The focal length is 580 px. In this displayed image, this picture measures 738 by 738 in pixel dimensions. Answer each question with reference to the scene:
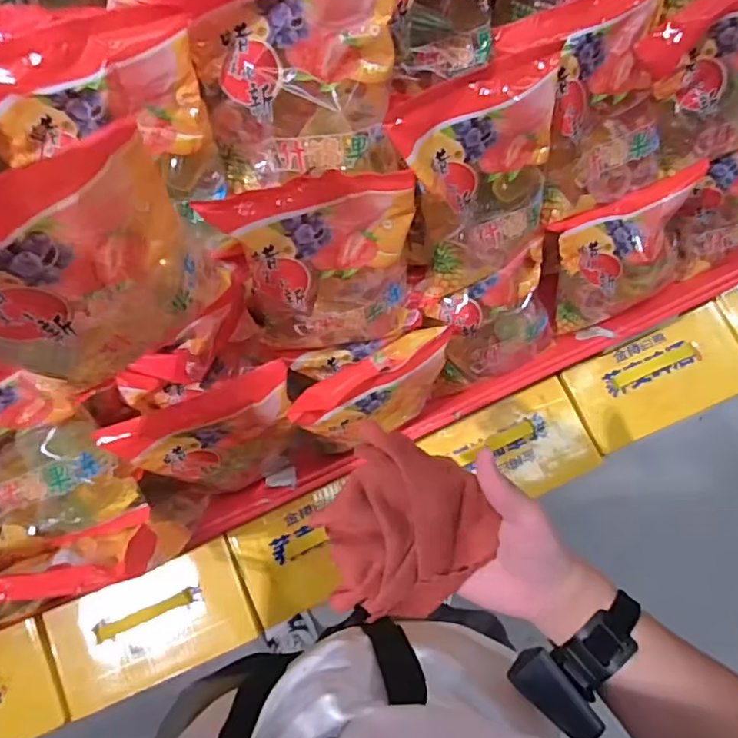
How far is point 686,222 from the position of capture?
65.1 centimetres

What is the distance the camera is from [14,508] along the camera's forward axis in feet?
1.778

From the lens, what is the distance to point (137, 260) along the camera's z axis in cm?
37.9

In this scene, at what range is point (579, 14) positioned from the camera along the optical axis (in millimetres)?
509

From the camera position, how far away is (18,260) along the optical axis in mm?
336

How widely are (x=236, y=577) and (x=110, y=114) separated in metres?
0.486

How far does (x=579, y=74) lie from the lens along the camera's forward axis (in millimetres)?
520

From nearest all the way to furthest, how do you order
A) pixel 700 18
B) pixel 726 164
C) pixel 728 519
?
pixel 700 18 < pixel 726 164 < pixel 728 519

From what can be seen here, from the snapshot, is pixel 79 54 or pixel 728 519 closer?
pixel 79 54

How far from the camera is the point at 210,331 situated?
1.947 ft

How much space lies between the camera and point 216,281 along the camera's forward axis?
1.603 feet

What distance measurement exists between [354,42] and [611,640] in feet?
1.529

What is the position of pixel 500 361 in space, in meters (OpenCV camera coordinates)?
(0.147, -0.008, 0.642)

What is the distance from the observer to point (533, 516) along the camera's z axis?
15.81 inches

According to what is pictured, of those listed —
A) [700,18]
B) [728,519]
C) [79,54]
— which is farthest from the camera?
[728,519]

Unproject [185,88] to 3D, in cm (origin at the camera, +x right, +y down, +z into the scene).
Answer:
(-13.0, -20.0, 43.1)

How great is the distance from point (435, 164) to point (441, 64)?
0.093 m

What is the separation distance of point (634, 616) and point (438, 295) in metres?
0.338

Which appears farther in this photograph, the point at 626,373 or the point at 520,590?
the point at 626,373

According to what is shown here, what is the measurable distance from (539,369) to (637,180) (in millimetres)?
227

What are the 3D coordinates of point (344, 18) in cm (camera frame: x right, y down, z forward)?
(-1.7, -25.4, 43.1)

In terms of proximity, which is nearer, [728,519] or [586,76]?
[586,76]

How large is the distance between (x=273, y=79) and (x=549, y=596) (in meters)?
0.435
